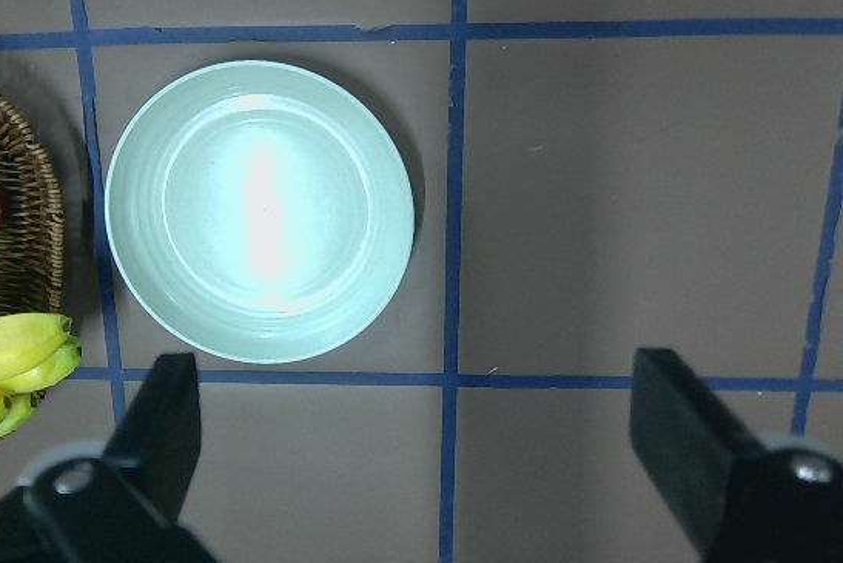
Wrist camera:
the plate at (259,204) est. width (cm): 20
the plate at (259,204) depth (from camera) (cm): 47
